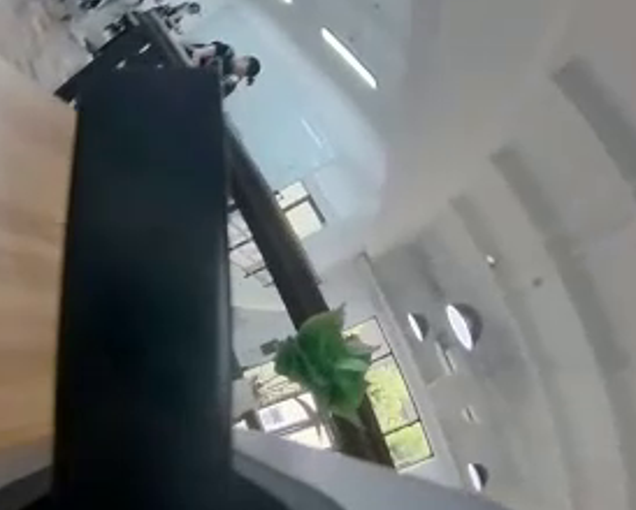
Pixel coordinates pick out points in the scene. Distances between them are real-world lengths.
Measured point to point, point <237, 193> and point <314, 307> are 12 inches apart.
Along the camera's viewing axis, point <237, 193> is 32 inches out.
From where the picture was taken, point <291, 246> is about 30 inches away.
